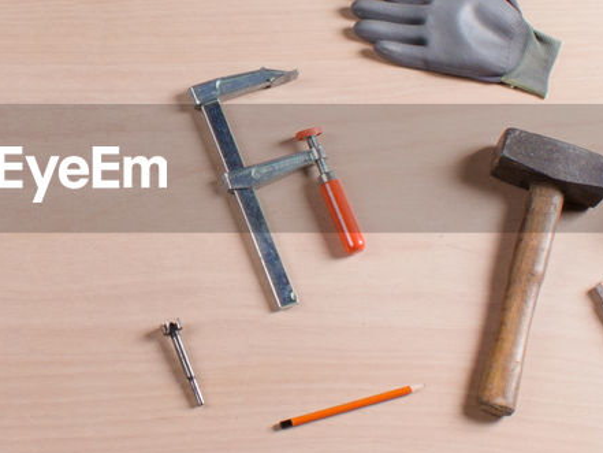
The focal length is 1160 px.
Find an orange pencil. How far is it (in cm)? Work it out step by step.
Position in the image: (347, 407)
Edges: (278, 426), (421, 385)
Span in the image = sqrt((421 - 278)^2 + (426 - 385)^2) = 149 px
Physical span: about 15.1 cm
Depth = focal length * physical span / span in the image = 1160 * 15.1 / 149 = 117.6 cm
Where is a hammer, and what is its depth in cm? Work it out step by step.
Position in the image: (533, 244)
Edges: (495, 412), (558, 141)
Span in the image = sqrt((558 - 495)^2 + (412 - 141)^2) = 278 px
Physical span: about 28.6 cm
Depth = focal length * physical span / span in the image = 1160 * 28.6 / 278 = 119.3 cm
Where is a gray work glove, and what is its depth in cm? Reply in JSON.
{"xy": [449, 10], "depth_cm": 129.6}
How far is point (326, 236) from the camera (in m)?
1.234
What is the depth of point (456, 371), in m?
1.195
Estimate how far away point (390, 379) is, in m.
1.191
